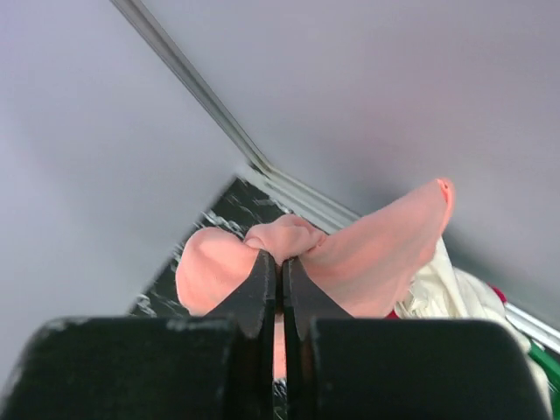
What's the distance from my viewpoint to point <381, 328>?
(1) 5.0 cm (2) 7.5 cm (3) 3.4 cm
3
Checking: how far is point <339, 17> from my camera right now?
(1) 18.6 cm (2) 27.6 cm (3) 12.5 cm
2
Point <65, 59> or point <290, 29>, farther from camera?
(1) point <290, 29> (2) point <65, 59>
2
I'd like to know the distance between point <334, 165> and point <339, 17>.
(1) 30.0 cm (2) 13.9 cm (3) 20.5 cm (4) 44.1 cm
1
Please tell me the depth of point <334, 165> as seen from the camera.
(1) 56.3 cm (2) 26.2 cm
1
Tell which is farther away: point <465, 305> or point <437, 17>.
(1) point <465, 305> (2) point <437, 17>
1
